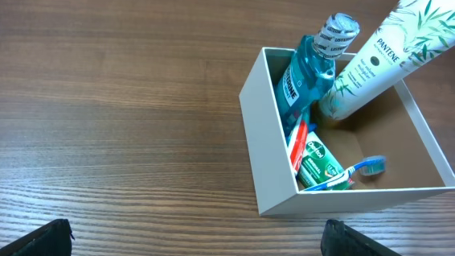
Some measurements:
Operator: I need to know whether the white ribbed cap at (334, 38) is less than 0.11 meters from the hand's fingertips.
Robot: No
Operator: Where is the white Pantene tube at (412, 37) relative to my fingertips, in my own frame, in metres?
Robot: Right 0.220 meters / up 0.050 meters / forward 0.212 meters
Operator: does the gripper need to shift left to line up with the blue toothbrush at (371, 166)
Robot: No
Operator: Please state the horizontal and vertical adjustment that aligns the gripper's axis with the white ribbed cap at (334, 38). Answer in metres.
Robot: Right 0.131 meters / up 0.051 meters
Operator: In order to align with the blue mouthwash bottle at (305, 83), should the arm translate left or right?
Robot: Right
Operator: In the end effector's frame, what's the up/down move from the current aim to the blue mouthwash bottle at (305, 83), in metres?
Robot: Up 0.003 meters
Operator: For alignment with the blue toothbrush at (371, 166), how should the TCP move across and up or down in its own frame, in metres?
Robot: Right 0.235 meters / down 0.113 meters
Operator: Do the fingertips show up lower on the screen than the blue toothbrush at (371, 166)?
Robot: Yes
